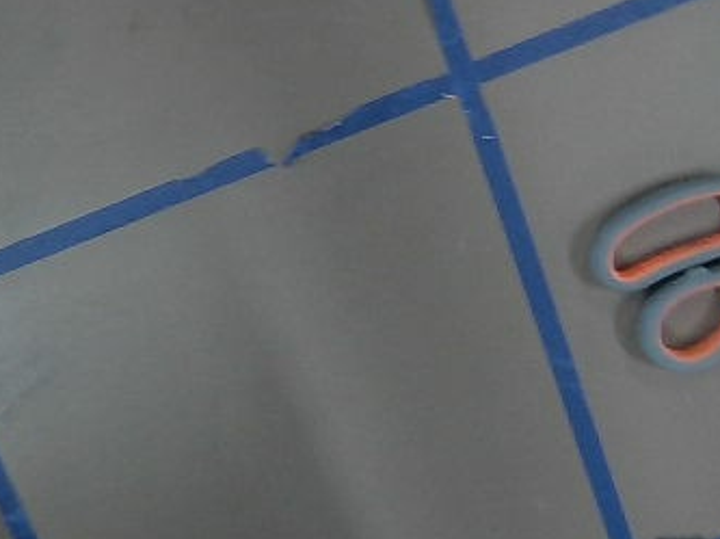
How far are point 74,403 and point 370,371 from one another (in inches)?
4.93

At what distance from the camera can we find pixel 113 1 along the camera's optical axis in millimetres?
377

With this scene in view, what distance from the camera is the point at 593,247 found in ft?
1.404

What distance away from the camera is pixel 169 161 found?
15.59 inches

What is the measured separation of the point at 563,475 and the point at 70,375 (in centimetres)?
21.7

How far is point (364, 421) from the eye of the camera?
0.435 metres

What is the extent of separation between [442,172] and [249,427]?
13.5 centimetres

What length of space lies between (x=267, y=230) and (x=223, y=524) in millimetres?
132

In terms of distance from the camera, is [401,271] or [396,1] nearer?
[396,1]

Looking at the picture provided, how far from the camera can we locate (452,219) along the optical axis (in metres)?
0.418

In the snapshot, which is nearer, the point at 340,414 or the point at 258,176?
the point at 258,176

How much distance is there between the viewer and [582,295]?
434mm

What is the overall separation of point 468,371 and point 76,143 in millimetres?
189

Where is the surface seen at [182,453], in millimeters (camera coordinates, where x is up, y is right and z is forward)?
(-78, -76, 428)

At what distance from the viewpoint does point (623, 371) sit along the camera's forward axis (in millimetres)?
445

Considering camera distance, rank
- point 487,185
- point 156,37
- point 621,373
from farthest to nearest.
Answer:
1. point 621,373
2. point 487,185
3. point 156,37

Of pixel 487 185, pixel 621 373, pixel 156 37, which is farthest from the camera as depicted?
pixel 621 373

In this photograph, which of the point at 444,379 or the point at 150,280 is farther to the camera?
the point at 444,379

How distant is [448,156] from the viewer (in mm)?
411

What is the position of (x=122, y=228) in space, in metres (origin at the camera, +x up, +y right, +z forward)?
(0.016, -0.096, 0.400)

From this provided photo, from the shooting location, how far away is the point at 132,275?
0.406 m

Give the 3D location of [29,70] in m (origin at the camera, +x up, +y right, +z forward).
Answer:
(0.078, -0.129, 0.379)

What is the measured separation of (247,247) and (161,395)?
73 millimetres
